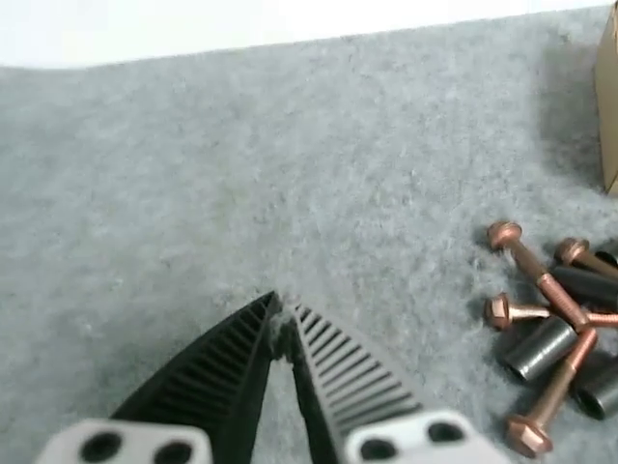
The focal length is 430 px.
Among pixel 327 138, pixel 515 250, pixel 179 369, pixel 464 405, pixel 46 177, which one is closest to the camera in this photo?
pixel 179 369

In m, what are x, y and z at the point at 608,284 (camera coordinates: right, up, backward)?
(0.151, -0.027, -0.220)

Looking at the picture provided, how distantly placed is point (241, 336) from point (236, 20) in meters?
0.429

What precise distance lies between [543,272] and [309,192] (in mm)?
160

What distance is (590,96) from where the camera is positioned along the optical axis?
337 mm

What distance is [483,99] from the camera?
355 mm

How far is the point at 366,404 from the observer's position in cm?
8.5

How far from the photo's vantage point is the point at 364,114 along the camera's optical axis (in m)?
0.369

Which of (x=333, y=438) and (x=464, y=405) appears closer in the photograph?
(x=333, y=438)

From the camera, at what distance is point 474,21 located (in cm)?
43.3

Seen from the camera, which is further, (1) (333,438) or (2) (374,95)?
(2) (374,95)

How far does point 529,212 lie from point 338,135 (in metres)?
0.156

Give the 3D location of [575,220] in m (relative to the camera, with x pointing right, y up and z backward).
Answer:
(0.162, 0.007, -0.268)

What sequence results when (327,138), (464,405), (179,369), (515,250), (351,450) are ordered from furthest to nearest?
(327,138)
(515,250)
(464,405)
(179,369)
(351,450)

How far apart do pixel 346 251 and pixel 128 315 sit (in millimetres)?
145

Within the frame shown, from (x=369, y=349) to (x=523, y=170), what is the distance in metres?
0.250

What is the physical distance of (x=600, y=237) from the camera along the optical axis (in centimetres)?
25.8

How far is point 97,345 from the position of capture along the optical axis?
0.268 meters

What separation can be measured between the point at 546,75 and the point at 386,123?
0.455 feet

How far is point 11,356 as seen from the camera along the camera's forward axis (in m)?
0.274

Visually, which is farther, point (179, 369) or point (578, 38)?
point (578, 38)

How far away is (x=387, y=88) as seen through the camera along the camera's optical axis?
38.7 cm

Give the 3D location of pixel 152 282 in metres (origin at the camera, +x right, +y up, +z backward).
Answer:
(-0.106, -0.034, -0.292)
